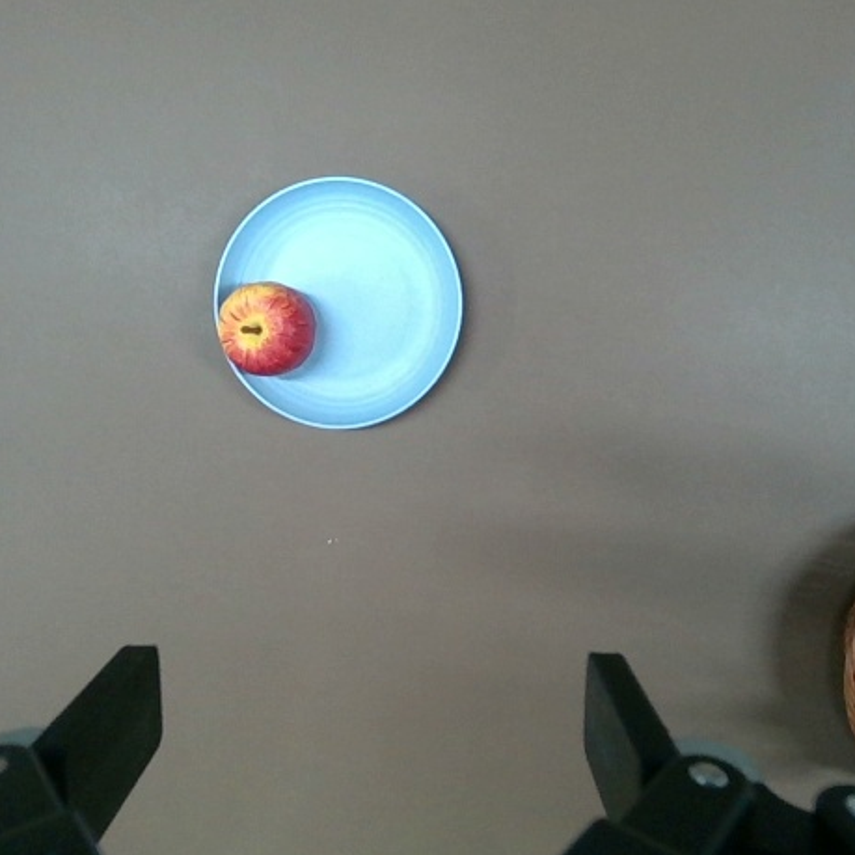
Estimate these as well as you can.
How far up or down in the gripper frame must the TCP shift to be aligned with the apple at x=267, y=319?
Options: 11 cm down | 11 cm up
11 cm up
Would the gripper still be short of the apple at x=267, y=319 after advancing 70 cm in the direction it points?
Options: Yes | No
No
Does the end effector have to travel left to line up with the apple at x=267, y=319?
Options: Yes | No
Yes
